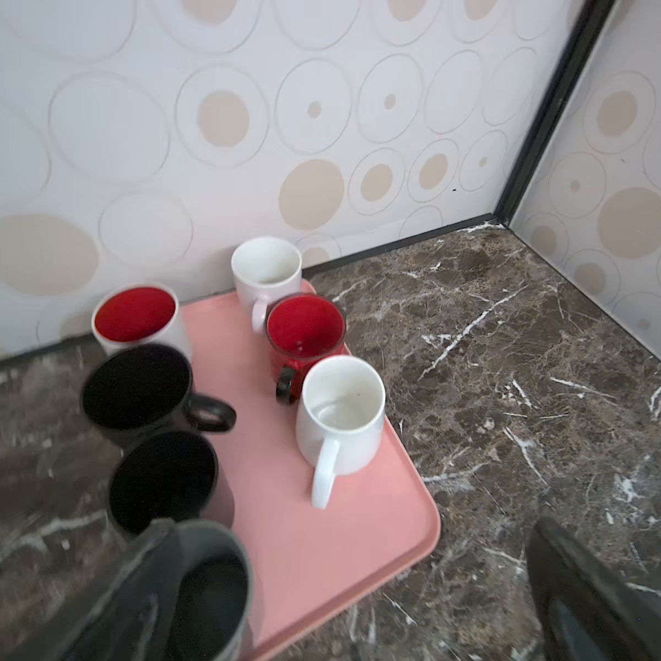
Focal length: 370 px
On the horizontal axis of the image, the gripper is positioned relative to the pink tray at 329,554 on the right.
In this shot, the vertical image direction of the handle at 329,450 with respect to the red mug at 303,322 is down.
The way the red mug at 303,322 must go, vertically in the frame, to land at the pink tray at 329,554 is down.
